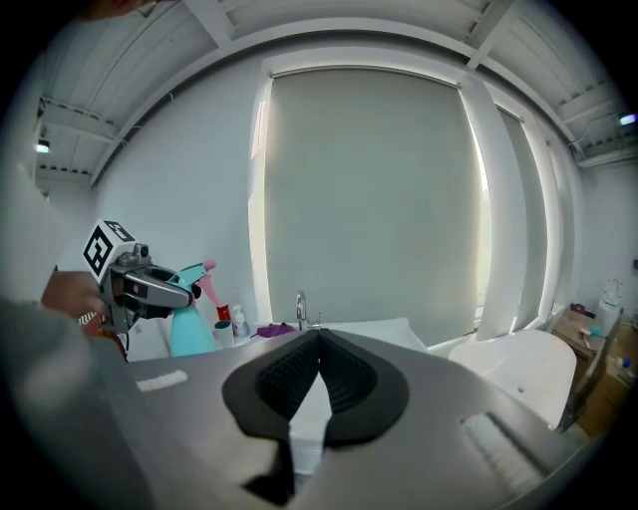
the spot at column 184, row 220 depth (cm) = 69
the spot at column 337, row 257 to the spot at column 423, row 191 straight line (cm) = 64
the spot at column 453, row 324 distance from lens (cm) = 82
